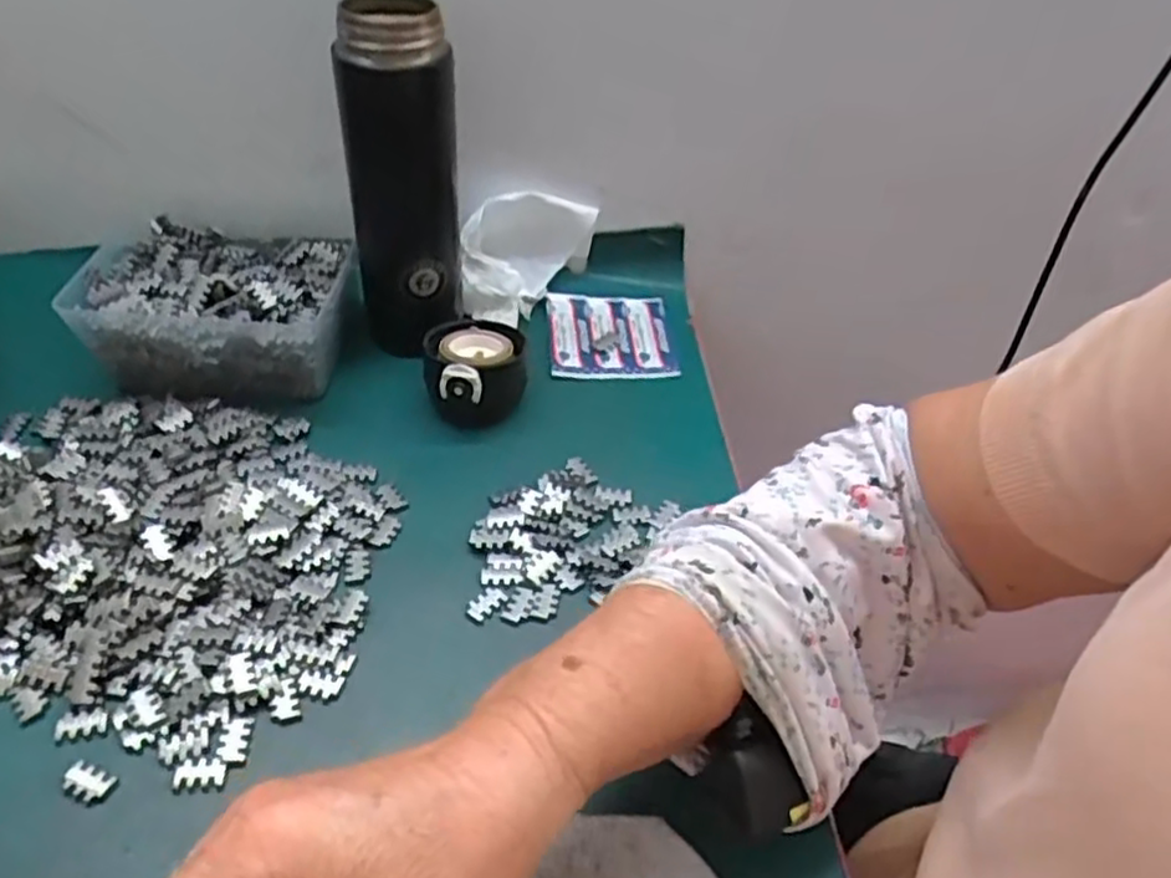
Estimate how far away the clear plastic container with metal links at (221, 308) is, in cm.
52.7
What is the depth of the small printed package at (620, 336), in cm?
57.4
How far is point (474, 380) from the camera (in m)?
0.48
